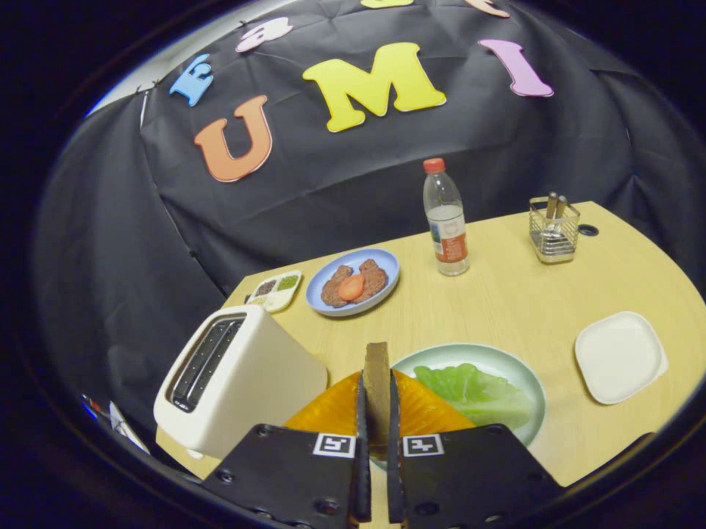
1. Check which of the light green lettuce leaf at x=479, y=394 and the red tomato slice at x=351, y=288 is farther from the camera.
It would be the red tomato slice.
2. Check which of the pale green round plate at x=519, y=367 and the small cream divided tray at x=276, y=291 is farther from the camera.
It would be the small cream divided tray.
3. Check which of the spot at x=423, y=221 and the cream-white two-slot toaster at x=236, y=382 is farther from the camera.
It would be the spot at x=423, y=221.
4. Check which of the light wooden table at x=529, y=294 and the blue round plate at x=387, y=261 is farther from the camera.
It would be the blue round plate.
